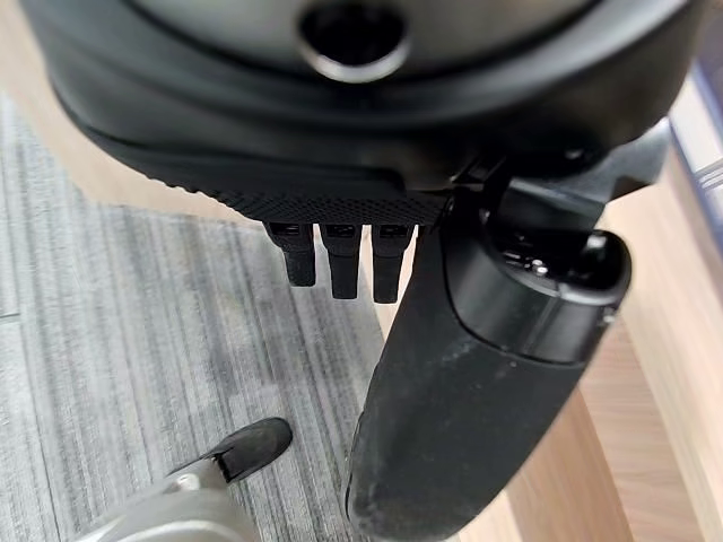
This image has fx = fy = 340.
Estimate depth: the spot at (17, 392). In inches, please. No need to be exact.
18 inches
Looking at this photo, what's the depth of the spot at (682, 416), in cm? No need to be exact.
20 centimeters
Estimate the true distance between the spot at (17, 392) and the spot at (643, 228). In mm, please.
736 millimeters
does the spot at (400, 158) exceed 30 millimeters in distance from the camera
yep
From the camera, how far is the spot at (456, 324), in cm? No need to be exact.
6 centimeters
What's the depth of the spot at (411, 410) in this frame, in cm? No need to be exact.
7 centimeters
